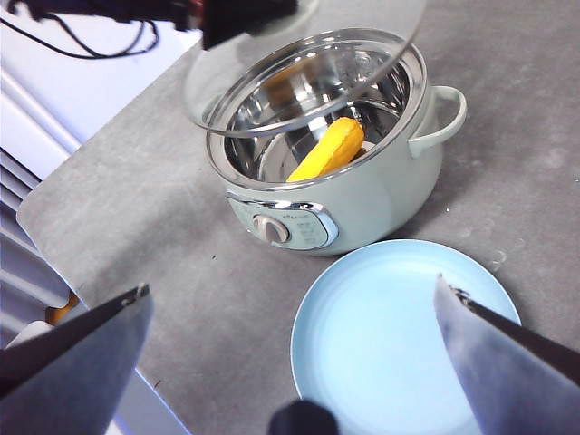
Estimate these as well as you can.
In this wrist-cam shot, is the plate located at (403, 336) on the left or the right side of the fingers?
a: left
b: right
b
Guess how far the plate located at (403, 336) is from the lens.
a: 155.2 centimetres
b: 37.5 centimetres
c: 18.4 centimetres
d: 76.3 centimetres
b
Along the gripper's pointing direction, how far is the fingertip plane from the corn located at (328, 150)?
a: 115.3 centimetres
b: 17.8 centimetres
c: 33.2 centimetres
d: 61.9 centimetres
c
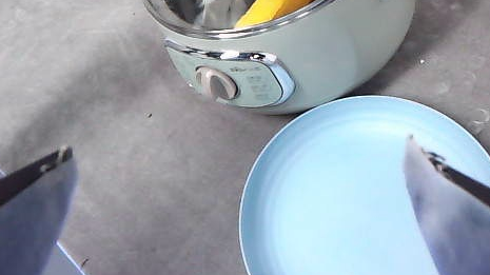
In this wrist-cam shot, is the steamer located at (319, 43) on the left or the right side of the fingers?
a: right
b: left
a
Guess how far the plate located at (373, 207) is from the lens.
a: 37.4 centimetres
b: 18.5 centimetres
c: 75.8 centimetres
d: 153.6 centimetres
a
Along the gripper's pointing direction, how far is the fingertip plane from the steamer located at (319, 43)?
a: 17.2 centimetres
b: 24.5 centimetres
b
